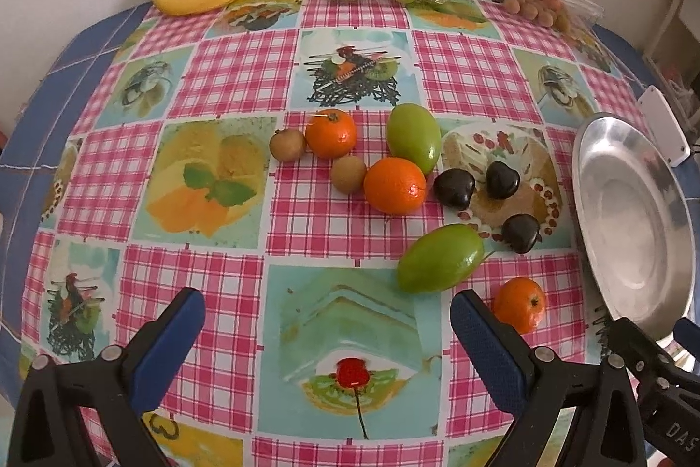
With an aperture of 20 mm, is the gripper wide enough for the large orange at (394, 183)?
No

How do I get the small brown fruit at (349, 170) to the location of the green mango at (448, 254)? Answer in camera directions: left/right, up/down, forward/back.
Right: 54 mm / down: 50 mm / back: 36 mm

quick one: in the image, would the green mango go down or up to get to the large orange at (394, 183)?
Up

